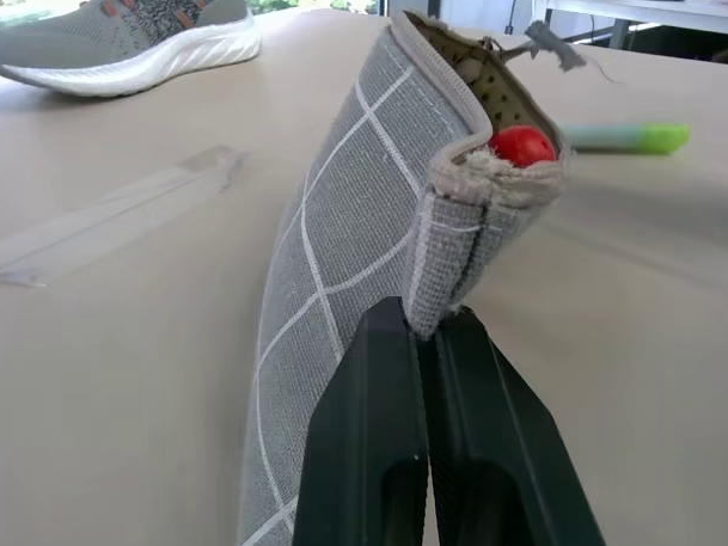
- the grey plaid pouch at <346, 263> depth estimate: 4.7 inches.
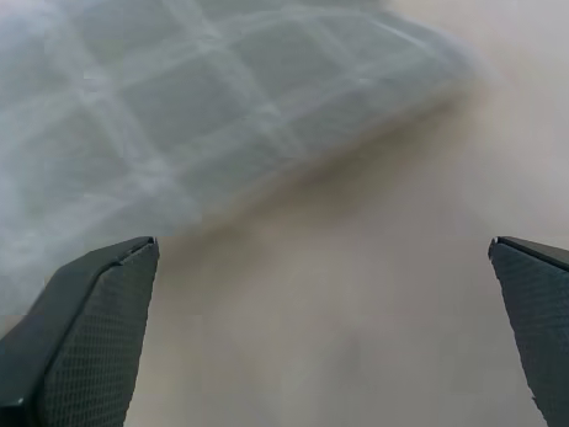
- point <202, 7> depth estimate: 6.8 inches.
